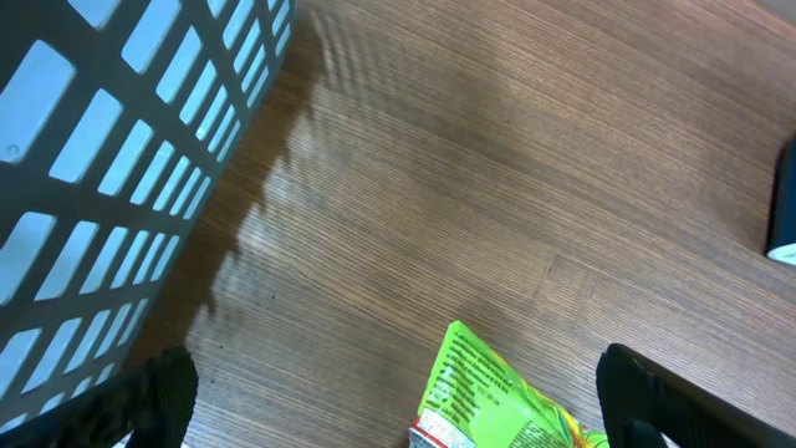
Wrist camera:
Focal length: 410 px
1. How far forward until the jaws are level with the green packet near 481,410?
104 mm.
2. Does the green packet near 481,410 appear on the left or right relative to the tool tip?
Right.
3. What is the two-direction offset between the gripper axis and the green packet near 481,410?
52 mm to the right; 141 mm down.
